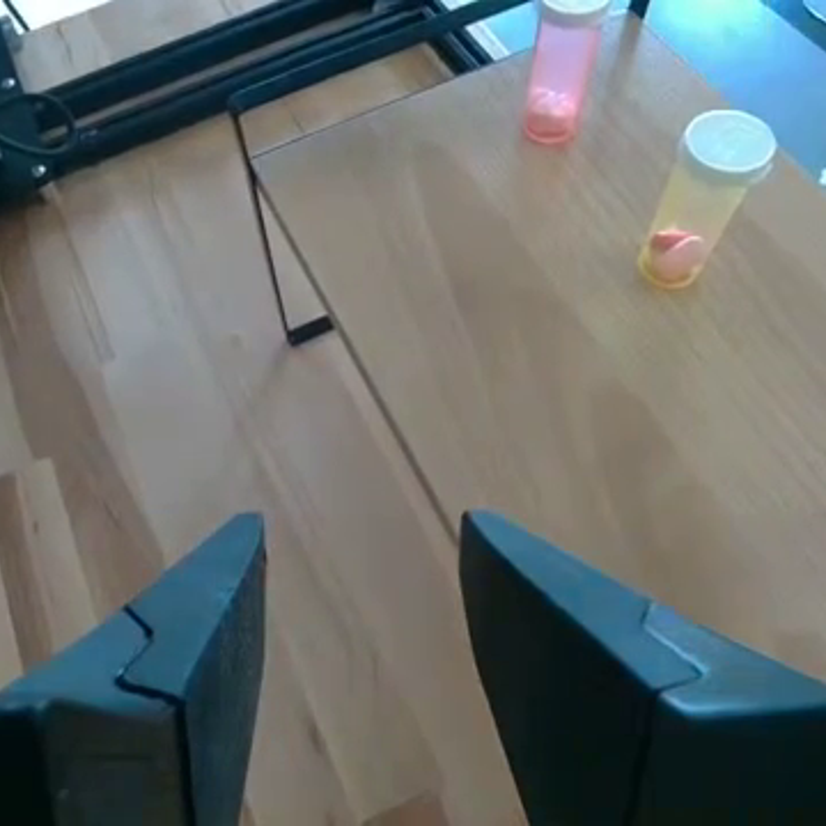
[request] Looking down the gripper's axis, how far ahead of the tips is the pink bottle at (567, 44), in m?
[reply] about 0.218 meters
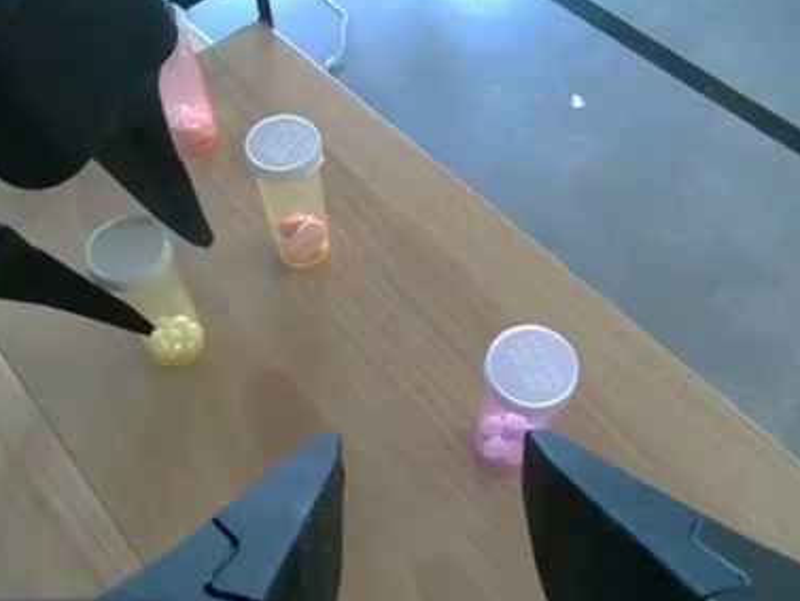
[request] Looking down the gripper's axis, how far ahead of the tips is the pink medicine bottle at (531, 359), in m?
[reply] about 0.088 meters
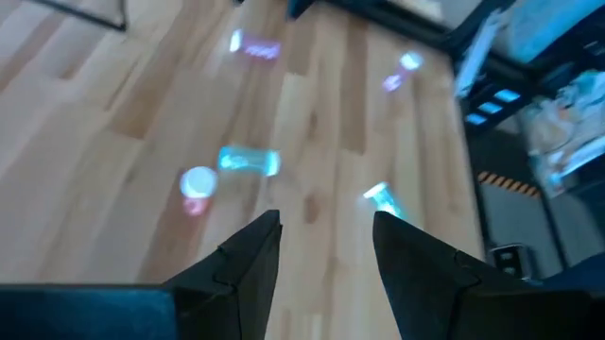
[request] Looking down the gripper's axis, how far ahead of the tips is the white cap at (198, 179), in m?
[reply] about 0.148 meters
